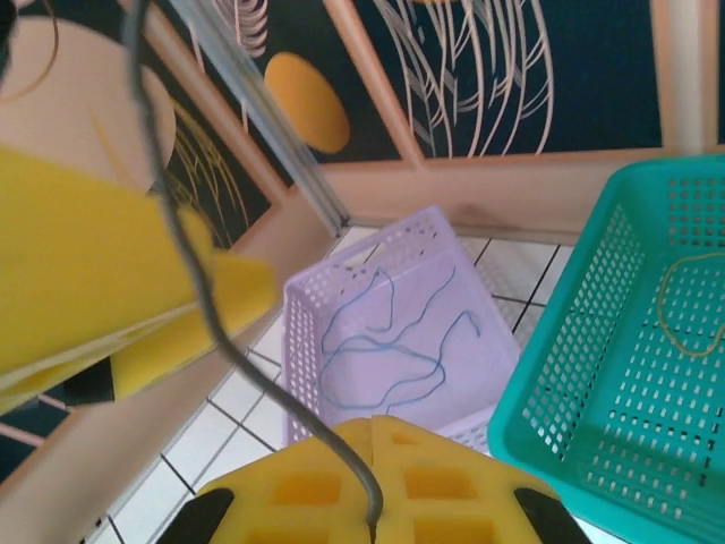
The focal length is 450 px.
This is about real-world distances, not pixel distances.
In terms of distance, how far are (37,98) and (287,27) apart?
34.1 centimetres

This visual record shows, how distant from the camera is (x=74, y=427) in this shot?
65.2 centimetres

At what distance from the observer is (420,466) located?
70mm

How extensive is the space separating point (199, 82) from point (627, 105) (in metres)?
0.606

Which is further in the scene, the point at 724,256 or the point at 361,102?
the point at 361,102

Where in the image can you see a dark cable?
(202, 297)

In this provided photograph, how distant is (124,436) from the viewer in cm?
69.9

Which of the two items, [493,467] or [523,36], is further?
[523,36]

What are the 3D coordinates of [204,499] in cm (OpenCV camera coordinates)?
(-2.2, 3.1, 6.2)

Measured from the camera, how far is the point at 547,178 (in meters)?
0.559

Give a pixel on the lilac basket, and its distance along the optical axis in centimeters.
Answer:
[297, 340], 60.4 centimeters

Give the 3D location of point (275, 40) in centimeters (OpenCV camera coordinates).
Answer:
(-12.8, -35.0, 65.8)

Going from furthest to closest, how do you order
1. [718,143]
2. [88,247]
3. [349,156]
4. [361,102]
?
[349,156] > [361,102] > [718,143] > [88,247]

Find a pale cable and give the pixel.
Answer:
(660, 300)

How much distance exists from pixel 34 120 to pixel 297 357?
1.511 feet

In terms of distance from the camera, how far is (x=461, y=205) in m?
0.693

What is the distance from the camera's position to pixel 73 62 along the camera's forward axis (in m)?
0.595

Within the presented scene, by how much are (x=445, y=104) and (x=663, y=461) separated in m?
0.444

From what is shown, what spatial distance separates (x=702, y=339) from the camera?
40.7 cm

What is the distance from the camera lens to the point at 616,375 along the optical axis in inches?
16.58
